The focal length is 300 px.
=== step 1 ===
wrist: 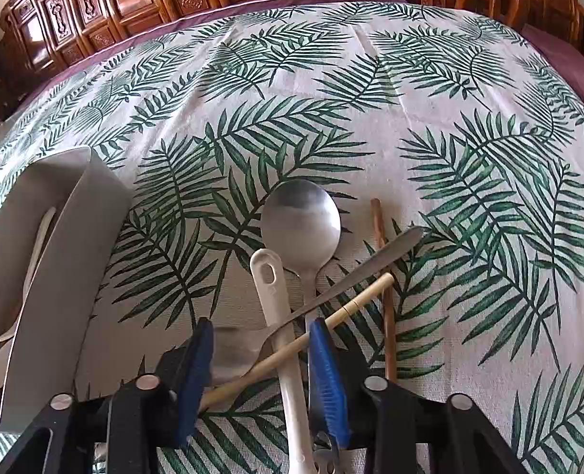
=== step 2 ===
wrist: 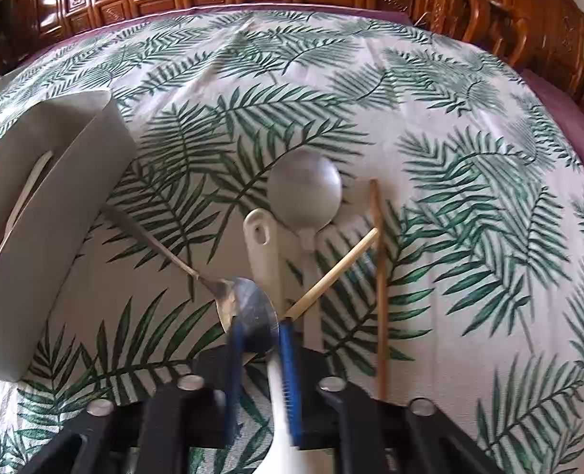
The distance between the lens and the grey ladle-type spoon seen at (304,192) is 164 mm.
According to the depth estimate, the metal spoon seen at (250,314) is 118 mm from the camera.
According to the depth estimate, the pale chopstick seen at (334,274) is 139 mm from the camera.
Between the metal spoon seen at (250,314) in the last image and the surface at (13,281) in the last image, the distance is 125 mm.
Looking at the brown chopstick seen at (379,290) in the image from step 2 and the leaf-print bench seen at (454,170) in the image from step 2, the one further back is the leaf-print bench.
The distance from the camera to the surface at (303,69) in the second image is 269 mm.
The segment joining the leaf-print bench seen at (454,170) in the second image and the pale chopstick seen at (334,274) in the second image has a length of 138 mm.
